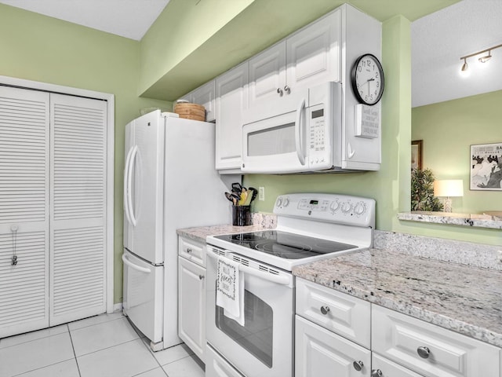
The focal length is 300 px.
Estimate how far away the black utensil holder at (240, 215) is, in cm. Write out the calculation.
Edge pixels: (241, 205), (241, 226)
Real span ≈ 16.5 cm
Apparent span = 226 - 205 = 21 px
Distance = focal length * real span / apparent span = 300 * 16.5 / 21 = 235.7 cm
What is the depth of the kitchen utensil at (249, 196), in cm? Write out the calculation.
Edge pixels: (250, 187), (247, 205)
Real span ≈ 15.2 cm
Apparent span = sqrt((250 - 247)^2 + (205 - 187)^2) = 18 px
Distance = focal length * real span / apparent span = 300 * 15.2 / 18 = 253.3 cm
